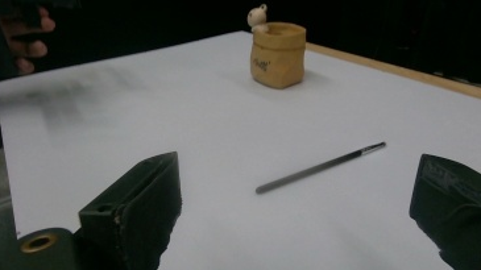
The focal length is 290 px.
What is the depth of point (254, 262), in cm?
19.2
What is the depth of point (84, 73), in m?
0.498
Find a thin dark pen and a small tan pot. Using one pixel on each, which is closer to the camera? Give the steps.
Thin dark pen: pixel (278, 183), depth ≈ 25.5 cm
Small tan pot: pixel (280, 44), depth ≈ 38.3 cm
Depths: 25.5 < 38.3
Closer to the camera: thin dark pen
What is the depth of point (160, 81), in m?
0.462
